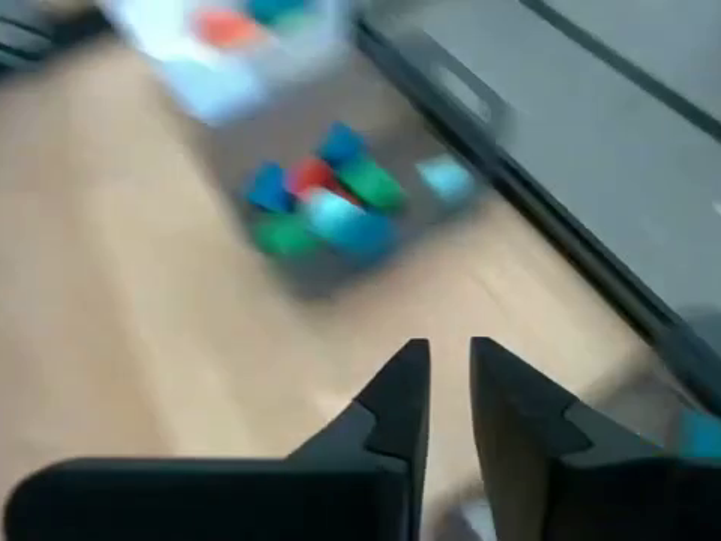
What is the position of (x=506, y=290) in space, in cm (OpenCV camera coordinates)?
(10.5, 1.4, 34.0)

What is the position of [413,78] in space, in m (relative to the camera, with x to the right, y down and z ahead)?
(0.049, -0.173, 0.437)

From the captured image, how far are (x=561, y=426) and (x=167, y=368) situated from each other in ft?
1.099

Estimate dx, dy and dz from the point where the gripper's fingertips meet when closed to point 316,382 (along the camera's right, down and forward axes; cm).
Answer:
(-4.9, 5.6, 22.2)

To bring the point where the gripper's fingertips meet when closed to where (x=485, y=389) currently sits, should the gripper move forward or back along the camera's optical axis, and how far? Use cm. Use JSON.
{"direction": "back", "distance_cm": 2.2}

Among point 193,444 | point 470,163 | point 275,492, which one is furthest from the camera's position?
point 470,163

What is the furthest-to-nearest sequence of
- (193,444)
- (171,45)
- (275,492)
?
(171,45)
(193,444)
(275,492)

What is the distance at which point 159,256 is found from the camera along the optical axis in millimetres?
405

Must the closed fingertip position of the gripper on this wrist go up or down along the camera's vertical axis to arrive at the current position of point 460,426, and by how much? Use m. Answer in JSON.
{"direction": "down", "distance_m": 0.078}

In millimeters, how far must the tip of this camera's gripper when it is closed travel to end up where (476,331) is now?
231

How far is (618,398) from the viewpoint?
0.951ft

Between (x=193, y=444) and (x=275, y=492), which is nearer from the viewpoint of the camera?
(x=275, y=492)

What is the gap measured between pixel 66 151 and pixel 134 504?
1.757 feet

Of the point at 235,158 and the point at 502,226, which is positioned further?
the point at 235,158

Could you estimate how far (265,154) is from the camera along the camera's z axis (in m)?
0.443

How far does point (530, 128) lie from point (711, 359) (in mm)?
257

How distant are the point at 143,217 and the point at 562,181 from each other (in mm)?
357

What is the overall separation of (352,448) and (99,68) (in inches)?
23.93

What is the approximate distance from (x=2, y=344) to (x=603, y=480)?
44.9 centimetres

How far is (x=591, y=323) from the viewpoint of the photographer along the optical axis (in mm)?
317

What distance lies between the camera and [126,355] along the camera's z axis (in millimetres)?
364

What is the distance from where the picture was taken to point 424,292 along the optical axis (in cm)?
35.0

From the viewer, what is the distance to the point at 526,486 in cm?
6.8

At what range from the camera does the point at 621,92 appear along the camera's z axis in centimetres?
46.0

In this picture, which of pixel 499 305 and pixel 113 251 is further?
pixel 113 251

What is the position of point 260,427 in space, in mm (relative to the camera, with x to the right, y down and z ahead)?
(-64, 102, 321)

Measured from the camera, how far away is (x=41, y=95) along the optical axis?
535 mm
